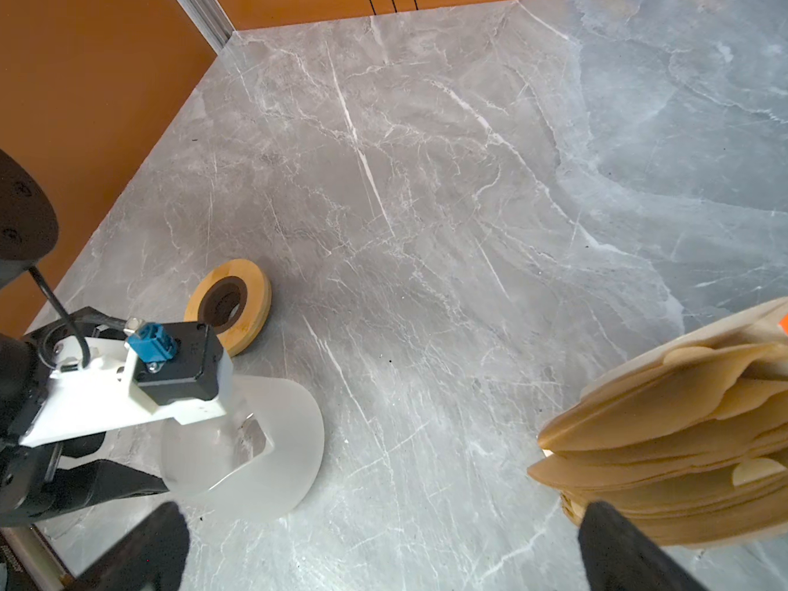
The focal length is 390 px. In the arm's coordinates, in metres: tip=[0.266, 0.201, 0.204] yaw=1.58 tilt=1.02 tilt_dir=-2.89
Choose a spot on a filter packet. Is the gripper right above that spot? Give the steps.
Filter packet: pixel (718, 432)
Going straight down, the gripper lands at: (494, 524)
Offset right in the picture ≈ 0.110 m
Offset up in the picture ≈ 0.031 m
Picture right, in the arm's axes = (cos(yaw), sin(yaw)) = (cos(1.58), sin(1.58)) = (-0.009, 1.000)
Picture up, in the arm's axes = (-sin(yaw), cos(yaw)) = (-1.000, -0.009)
Move = offset right × picture right + offset up × picture up = 0.110 × (-0.009, 1.000) + 0.031 × (-1.000, -0.009) = (-0.032, 0.110) m
Target = tip + move = (0.266, 0.201) + (-0.032, 0.110) = (0.234, 0.311) m
Length of the move = √((-0.032)² + 0.110²) = 0.115 m
Lined up (within 0.02 m)? 0.115 ≥ 0.02, so no
